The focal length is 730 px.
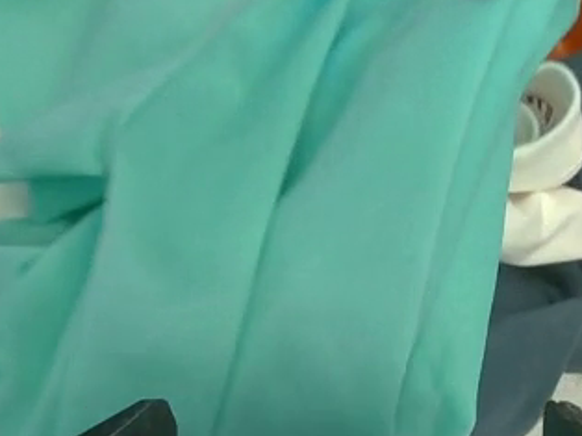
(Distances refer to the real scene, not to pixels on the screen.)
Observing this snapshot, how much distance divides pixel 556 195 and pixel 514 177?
0.024 m

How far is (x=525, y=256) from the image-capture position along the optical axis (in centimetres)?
26.5

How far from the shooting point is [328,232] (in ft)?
0.688

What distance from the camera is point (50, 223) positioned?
0.809 ft

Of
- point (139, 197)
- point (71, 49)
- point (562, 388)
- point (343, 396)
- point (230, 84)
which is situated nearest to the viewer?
point (343, 396)

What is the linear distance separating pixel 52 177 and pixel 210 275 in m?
0.069

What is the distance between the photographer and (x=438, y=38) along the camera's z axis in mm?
228

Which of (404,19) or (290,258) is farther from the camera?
(404,19)

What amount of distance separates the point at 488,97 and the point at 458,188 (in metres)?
0.033

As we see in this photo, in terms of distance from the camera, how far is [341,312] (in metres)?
0.200

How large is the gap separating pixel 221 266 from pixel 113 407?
0.157ft

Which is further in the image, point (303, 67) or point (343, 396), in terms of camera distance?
point (303, 67)

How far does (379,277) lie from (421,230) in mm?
18

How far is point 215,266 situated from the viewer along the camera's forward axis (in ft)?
0.683

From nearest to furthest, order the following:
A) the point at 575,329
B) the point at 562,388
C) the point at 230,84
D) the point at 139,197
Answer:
the point at 139,197 < the point at 230,84 < the point at 575,329 < the point at 562,388

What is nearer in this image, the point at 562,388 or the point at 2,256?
the point at 2,256

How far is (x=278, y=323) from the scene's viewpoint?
0.202 m

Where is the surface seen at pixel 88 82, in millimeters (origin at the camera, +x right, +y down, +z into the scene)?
(-70, -47, 274)

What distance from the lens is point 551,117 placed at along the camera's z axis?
0.278 m

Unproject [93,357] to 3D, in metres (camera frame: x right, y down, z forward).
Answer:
(-0.053, 0.038, 0.202)

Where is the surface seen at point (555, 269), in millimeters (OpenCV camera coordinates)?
(110, 21, 290)

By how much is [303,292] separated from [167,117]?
69 millimetres

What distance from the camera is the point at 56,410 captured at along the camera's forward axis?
0.201 metres
